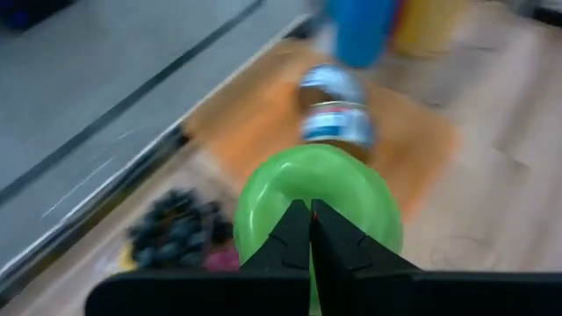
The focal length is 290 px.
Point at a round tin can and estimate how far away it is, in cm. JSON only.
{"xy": [338, 123], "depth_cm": 28.8}
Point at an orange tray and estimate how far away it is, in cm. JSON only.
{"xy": [242, 123], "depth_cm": 39.7}
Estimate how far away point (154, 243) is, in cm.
25.9
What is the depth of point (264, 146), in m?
0.377
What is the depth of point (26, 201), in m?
1.324
